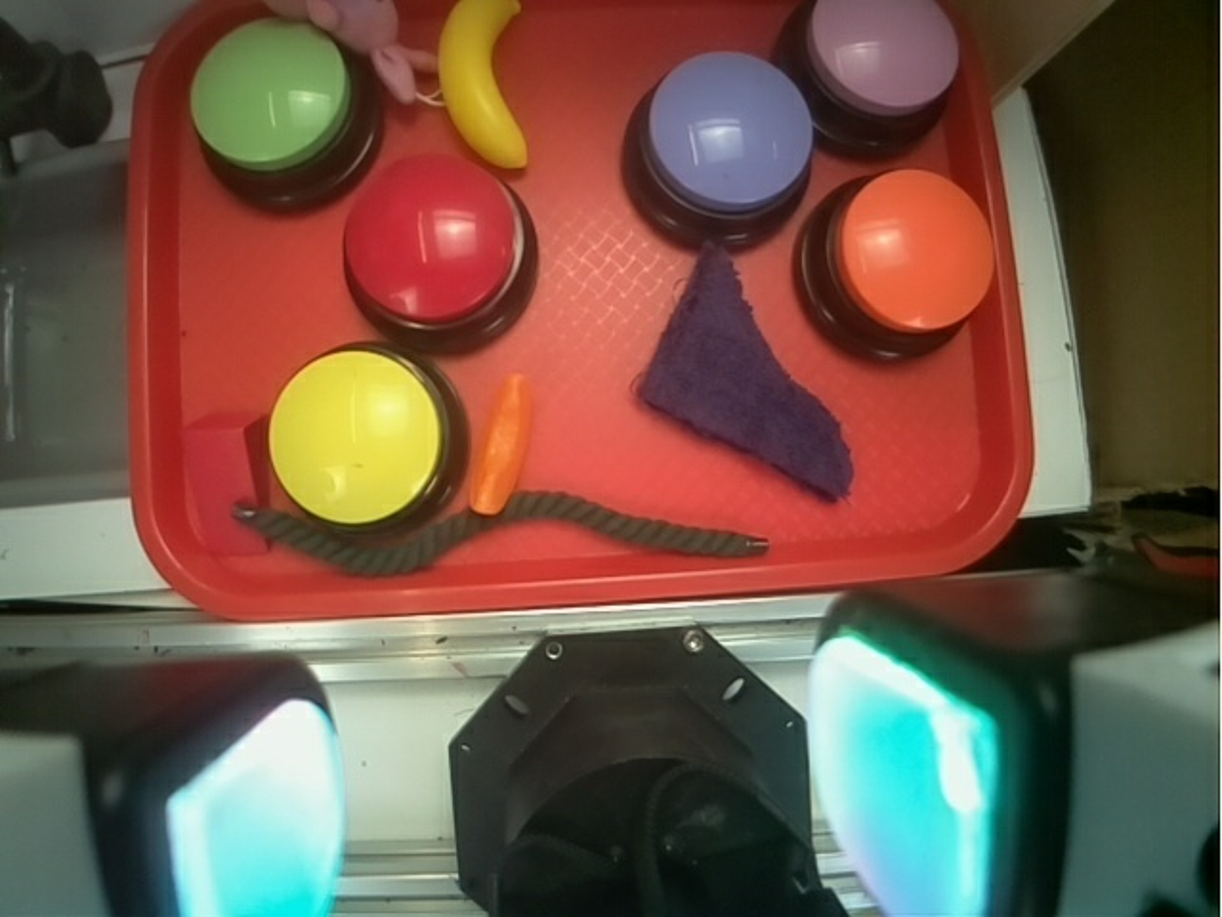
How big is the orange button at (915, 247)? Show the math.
True size ≈ 6.9 cm
Edge pixels: (915, 170), (915, 331)
Size in pixels = 331 − 170 = 161 px
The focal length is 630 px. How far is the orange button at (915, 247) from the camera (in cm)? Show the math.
Distance = focal length × true size / size in pixels = 630 × 6.9 / 161 = 27.0 cm
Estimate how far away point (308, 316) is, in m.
0.286
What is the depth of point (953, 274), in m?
0.255
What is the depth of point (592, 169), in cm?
28.9
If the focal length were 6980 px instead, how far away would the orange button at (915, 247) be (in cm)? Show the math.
Distance = focal length × true size / size in pixels = 6980 × 6.9 / 161 = 299.1 cm
